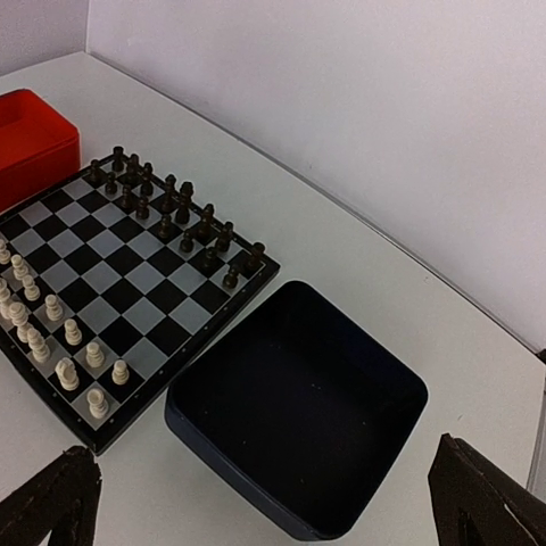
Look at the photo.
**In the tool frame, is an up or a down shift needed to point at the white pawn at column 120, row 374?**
down

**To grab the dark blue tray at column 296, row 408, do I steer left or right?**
right

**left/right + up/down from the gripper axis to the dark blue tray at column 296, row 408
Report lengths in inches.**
1.2 in right and 7.5 in down

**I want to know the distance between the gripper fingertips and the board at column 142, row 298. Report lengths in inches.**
roughly 12.1 in

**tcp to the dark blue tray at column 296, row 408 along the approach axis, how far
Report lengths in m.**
roughly 0.207 m

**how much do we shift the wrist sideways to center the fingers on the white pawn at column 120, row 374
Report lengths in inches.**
4.8 in left

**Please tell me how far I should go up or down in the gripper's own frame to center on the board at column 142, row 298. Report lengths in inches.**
4.0 in down

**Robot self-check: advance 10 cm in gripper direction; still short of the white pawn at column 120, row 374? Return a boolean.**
true

